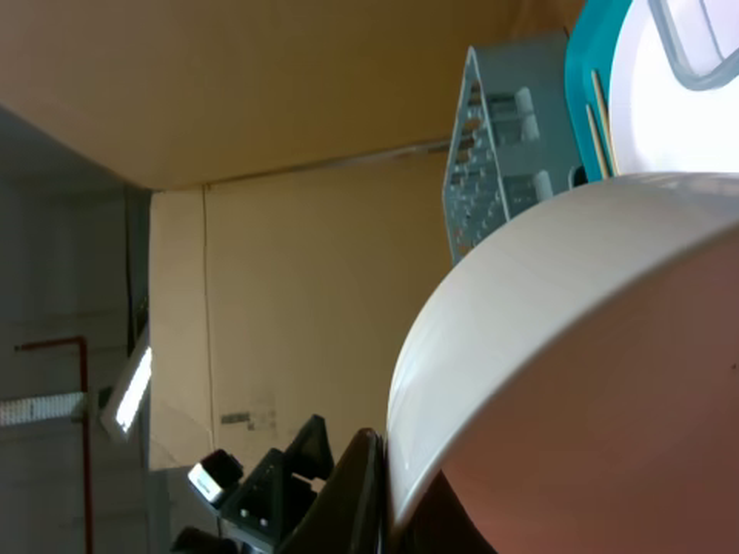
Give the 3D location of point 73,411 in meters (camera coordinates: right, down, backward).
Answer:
(-1.635, 0.745, -2.798)

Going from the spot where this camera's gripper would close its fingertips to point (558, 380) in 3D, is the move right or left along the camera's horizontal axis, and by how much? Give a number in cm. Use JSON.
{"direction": "right", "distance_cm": 4.5}

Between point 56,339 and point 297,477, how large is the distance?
284.9cm

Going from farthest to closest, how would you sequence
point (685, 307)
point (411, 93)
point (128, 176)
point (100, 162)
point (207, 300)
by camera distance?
point (207, 300) > point (128, 176) > point (100, 162) > point (411, 93) > point (685, 307)

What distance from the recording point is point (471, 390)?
0.220 ft

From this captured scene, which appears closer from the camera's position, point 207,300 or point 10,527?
point 207,300

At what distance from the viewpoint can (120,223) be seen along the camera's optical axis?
115.44 inches

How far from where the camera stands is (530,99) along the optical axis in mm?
512

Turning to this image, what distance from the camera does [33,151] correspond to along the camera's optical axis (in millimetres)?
2754

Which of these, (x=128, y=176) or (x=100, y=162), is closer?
(x=100, y=162)

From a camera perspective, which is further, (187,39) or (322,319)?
(322,319)

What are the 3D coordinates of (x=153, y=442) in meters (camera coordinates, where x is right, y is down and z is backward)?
(-0.478, 0.367, -1.118)

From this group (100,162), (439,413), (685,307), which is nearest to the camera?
(439,413)

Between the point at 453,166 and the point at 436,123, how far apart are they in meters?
0.181

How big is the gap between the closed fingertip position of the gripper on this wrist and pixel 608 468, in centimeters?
7.8

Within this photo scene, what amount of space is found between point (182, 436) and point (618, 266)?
120.1cm

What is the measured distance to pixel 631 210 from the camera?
73 millimetres

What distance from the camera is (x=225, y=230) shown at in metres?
1.161

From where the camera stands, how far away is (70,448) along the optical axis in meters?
2.815

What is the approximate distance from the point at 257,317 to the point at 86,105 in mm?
547

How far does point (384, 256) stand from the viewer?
1.160 m

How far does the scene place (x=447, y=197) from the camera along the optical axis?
991 millimetres

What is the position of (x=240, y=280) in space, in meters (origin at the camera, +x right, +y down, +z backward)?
(-0.293, 0.009, -1.154)

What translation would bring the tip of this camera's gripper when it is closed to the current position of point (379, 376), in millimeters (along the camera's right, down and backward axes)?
(21, 189, -1029)

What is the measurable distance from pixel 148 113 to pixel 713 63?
32.38 inches

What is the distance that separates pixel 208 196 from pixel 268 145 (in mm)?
261

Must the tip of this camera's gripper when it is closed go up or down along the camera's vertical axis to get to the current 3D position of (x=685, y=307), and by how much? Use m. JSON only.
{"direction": "up", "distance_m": 0.027}
